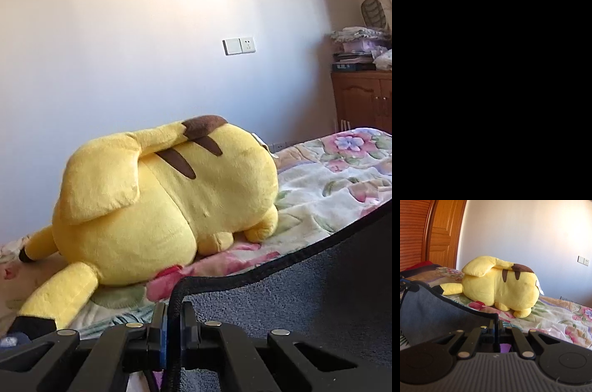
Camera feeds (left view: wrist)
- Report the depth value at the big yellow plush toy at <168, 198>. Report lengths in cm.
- about 45.7 cm
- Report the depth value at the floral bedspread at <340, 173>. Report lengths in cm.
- about 70.6 cm
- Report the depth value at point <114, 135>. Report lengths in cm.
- about 46.0 cm
